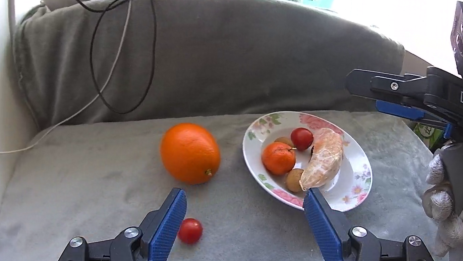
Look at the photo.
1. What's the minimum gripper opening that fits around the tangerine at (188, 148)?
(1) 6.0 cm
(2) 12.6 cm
1
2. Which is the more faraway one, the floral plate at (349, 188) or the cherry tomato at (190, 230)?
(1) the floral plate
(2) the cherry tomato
1
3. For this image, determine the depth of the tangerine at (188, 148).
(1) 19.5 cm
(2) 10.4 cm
1
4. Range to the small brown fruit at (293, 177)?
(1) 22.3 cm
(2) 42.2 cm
1
